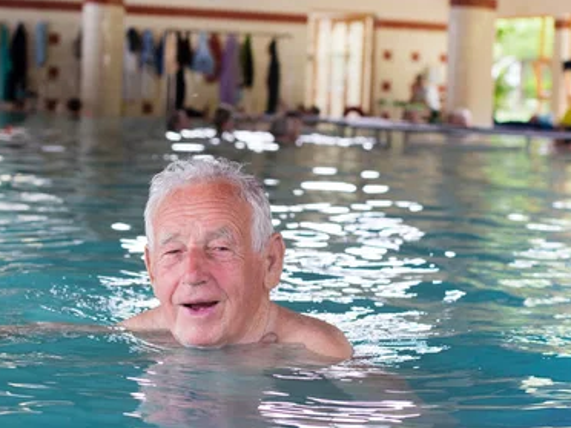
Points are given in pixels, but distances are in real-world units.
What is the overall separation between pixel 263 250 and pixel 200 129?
17.3 meters

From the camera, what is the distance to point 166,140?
17.2m

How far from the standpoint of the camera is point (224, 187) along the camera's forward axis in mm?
3472

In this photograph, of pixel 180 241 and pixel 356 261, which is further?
pixel 356 261

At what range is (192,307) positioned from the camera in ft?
11.5

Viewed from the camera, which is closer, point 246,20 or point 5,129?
point 5,129

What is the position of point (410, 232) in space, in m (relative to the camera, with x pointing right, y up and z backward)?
(0.71, -0.10, -7.86)

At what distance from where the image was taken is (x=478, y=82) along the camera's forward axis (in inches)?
871

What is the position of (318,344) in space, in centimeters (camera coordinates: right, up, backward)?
(9, -36, -385)

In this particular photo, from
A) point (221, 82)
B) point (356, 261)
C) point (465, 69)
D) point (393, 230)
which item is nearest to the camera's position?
point (356, 261)

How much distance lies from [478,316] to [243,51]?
23182mm

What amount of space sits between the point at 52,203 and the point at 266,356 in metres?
5.40

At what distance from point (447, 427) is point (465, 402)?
0.35m

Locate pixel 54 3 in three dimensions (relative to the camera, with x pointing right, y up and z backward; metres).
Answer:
(-4.68, 4.26, -27.73)

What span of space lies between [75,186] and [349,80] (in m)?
19.8

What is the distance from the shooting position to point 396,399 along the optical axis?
11.6ft

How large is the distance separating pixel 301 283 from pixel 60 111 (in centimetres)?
2231

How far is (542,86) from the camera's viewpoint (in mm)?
28297

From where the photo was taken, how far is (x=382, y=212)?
8964 mm

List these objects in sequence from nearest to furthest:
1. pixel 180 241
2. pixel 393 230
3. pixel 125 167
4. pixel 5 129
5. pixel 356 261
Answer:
pixel 180 241
pixel 356 261
pixel 393 230
pixel 125 167
pixel 5 129

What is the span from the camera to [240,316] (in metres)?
3.53

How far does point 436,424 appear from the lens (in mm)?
3284

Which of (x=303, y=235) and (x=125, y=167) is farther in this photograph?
(x=125, y=167)
